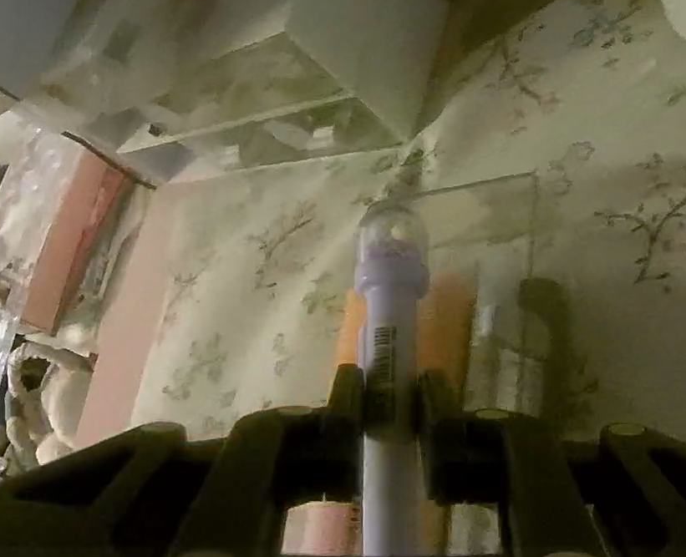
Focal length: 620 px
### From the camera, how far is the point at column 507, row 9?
Roughly 292 millimeters from the viewpoint.

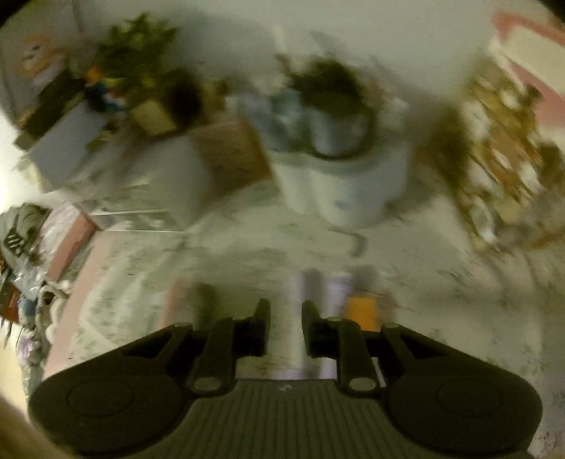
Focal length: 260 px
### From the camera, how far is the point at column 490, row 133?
Roughly 182 millimeters from the viewpoint.

